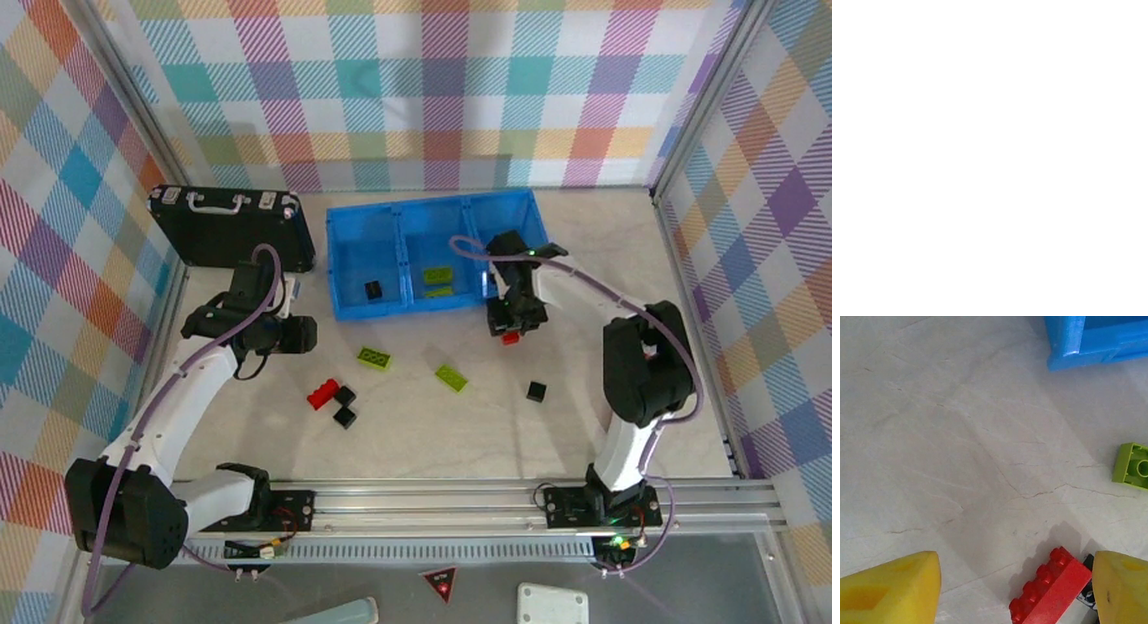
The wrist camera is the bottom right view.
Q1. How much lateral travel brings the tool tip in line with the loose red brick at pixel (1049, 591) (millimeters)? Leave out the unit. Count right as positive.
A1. +23

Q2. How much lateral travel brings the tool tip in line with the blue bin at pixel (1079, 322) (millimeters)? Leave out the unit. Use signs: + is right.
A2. +36

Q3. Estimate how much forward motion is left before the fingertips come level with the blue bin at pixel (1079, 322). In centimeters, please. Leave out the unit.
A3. 11.4

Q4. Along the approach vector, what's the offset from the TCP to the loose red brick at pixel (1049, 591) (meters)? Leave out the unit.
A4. 0.073

